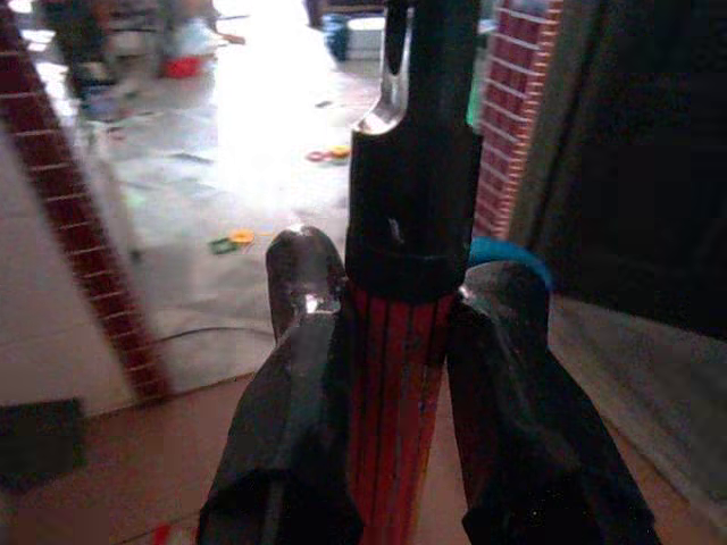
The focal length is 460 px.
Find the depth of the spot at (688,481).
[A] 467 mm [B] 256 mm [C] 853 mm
C
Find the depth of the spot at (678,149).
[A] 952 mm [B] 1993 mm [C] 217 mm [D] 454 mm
A
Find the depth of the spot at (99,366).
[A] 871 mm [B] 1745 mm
A
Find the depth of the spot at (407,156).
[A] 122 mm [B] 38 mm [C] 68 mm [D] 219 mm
C
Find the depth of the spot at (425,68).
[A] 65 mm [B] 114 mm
A
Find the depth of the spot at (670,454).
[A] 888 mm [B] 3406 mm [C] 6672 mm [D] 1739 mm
A
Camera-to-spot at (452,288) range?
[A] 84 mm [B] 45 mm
A
